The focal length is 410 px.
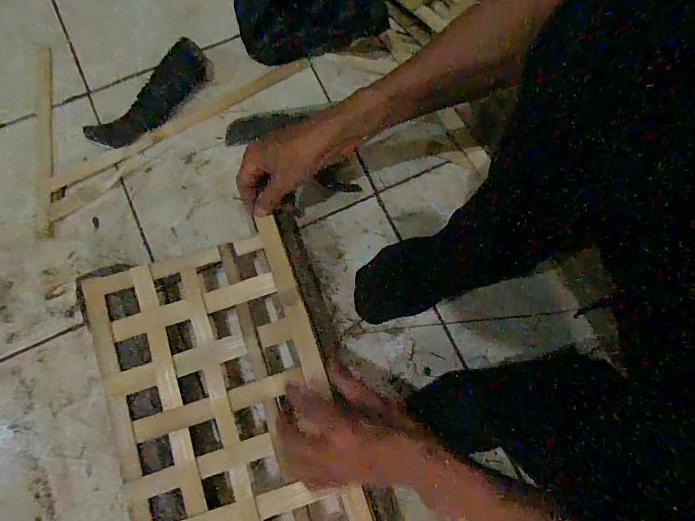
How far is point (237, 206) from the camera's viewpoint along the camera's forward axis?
1.729 ft

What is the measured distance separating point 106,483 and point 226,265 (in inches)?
11.06

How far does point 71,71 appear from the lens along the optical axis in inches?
22.17

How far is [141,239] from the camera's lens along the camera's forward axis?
0.518m

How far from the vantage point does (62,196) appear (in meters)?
0.527

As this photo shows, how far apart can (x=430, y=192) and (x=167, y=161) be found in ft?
1.154

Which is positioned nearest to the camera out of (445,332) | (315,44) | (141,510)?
(141,510)

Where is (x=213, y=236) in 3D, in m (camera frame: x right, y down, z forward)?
(-0.173, -0.031, 0.522)

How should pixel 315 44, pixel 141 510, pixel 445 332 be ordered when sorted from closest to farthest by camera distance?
pixel 141 510 → pixel 445 332 → pixel 315 44

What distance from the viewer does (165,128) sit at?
54.6 centimetres

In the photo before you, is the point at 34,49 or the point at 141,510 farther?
the point at 34,49

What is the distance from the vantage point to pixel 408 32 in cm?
56.5

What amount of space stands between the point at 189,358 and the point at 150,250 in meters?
0.161

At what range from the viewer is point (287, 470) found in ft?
1.390

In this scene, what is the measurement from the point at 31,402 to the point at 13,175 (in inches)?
11.57

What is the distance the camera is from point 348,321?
50.3 centimetres

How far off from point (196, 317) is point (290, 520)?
0.231 metres

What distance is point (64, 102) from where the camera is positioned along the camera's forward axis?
0.555 meters

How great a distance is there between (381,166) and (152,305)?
1.077 feet

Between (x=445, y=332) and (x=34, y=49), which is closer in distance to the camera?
(x=445, y=332)

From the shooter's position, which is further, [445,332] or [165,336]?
[445,332]

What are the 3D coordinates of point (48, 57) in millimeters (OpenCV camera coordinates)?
(-418, -284, 567)

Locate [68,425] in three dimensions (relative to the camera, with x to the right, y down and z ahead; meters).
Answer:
(-0.325, 0.192, 0.472)
